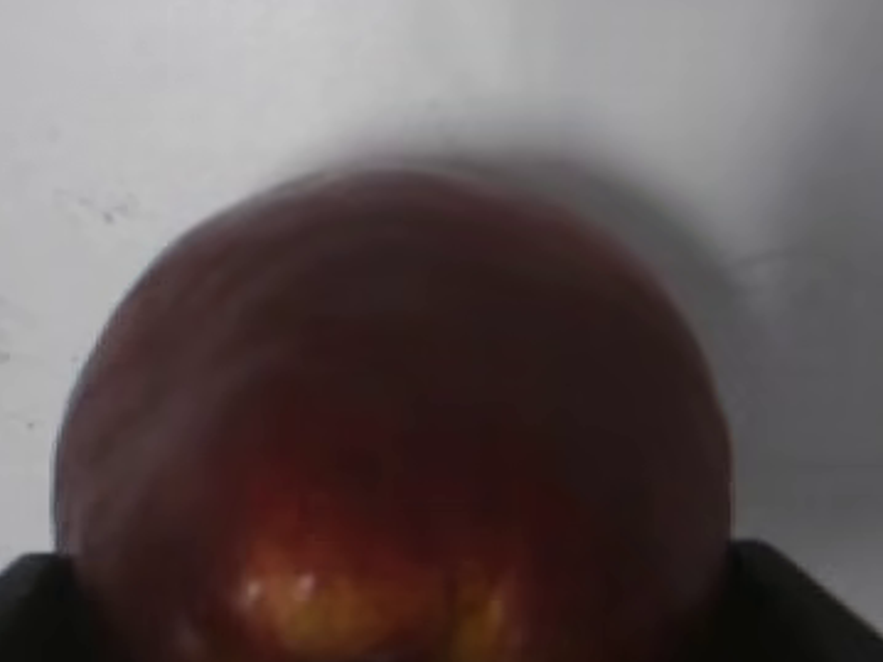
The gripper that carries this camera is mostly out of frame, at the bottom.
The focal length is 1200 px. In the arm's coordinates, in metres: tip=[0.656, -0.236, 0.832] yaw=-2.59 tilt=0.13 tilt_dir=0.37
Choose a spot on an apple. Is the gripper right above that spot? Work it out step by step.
Apple: at (392, 520)
Going straight down, the gripper lands at: (397, 651)
Error right in the picture ≈ 0.001 m
Error up in the picture ≈ 0.025 m
Picture right, in the arm's axes = (cos(yaw), sin(yaw)) = (cos(-2.59), sin(-2.59)) = (-0.852, -0.524)
Picture up, in the arm's axes = (-sin(yaw), cos(yaw)) = (0.524, -0.852)
Move = error right × picture right + error up × picture up = 0.001 × (-0.852, -0.524) + 0.025 × (0.524, -0.852) = (0.012, -0.022) m
Target = tip + move = (0.656, -0.236) + (0.012, -0.022) = (0.668, -0.258) m
Distance to move = √(0.012² + (-0.022)²) = 0.025 m
Lined up (within 0.02 m)? 0.025 ≥ 0.02, so no
